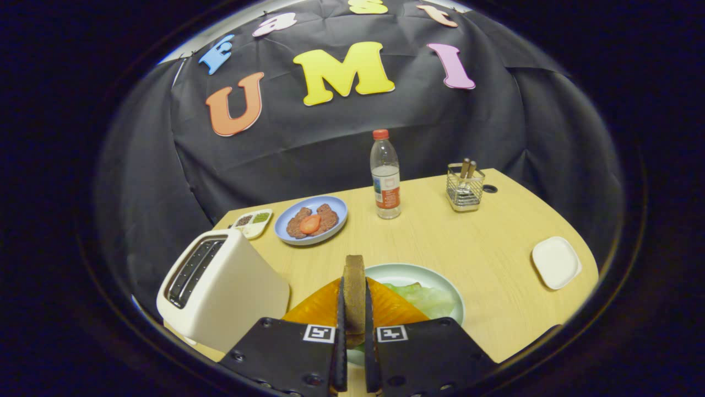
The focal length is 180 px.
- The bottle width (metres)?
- about 0.058m
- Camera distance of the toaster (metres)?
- about 0.125m
